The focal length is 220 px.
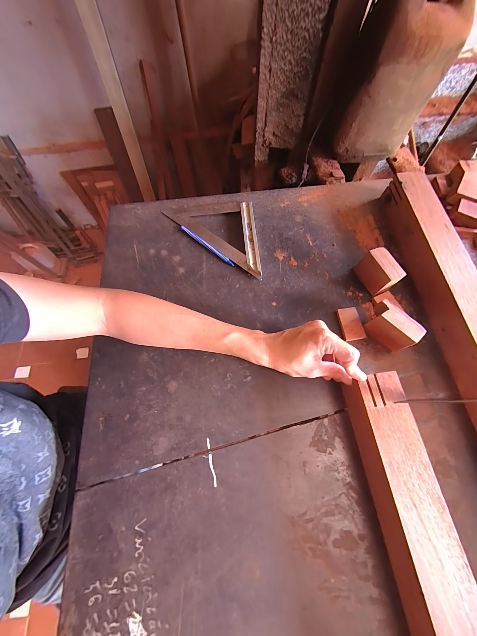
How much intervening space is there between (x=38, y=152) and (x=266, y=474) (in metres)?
1.558

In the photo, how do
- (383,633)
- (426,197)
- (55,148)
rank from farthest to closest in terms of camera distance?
(55,148)
(426,197)
(383,633)

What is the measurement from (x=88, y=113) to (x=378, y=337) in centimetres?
135.4

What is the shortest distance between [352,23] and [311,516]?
2.879 feet

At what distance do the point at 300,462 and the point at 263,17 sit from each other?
2.584 ft

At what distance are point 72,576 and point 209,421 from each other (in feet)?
0.745

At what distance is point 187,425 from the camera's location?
318 millimetres

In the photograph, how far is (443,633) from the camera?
20.3 cm

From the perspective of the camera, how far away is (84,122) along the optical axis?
37.45 inches

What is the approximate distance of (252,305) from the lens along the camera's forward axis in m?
0.387

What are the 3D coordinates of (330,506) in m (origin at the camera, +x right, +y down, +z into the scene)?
(0.118, 0.242, 0.281)

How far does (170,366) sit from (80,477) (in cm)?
18.1

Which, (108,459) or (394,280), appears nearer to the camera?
(108,459)

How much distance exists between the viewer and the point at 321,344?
0.277 metres

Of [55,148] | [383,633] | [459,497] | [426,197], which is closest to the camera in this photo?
[383,633]

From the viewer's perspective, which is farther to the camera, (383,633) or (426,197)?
(426,197)

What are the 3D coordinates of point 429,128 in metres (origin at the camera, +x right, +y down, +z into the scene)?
(1.025, -1.019, 1.180)

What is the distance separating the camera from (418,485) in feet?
0.799

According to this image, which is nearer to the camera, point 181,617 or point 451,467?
point 181,617

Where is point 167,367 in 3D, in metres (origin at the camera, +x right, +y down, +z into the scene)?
(-0.113, 0.078, 0.350)

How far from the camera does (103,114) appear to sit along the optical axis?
90.3 cm

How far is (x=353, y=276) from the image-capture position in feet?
1.333

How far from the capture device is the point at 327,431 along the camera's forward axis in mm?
313
